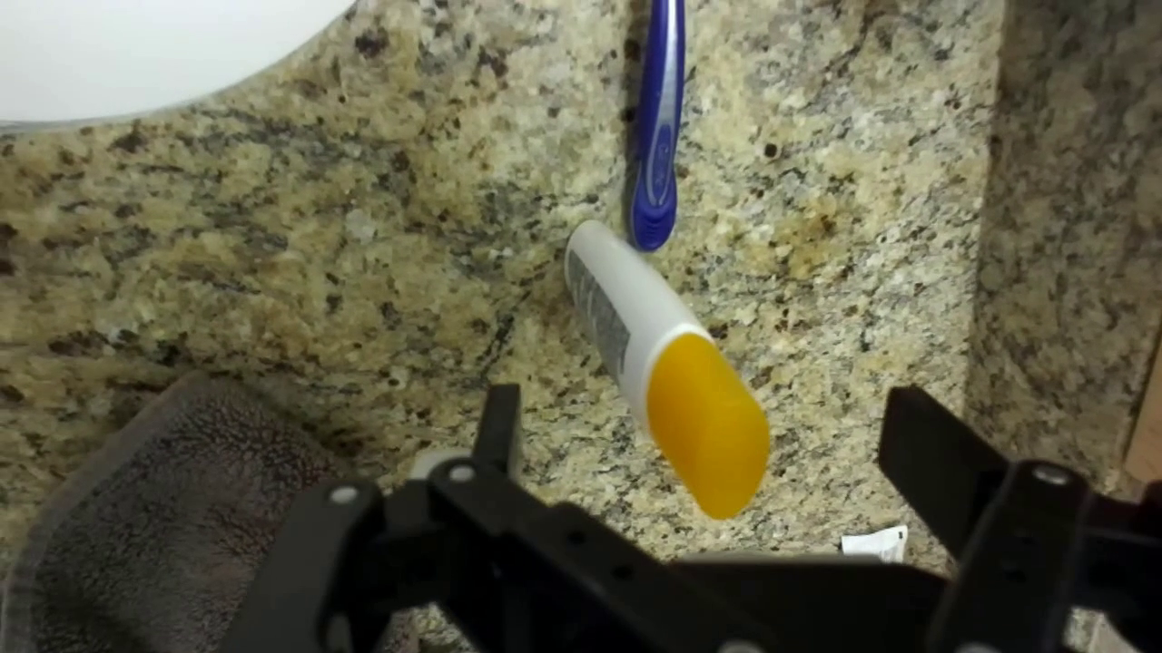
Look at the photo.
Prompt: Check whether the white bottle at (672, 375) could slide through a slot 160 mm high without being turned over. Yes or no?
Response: Yes.

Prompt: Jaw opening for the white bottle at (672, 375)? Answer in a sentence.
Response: The span of the white bottle at (672, 375) from edge to edge is 28 mm.

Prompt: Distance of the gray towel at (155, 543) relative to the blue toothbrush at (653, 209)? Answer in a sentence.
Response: The Euclidean distance from the blue toothbrush at (653, 209) to the gray towel at (155, 543) measures 210 mm.

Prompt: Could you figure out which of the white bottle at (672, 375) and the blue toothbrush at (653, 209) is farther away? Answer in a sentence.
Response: For the white bottle at (672, 375) versus the blue toothbrush at (653, 209), the deeper object is the blue toothbrush.

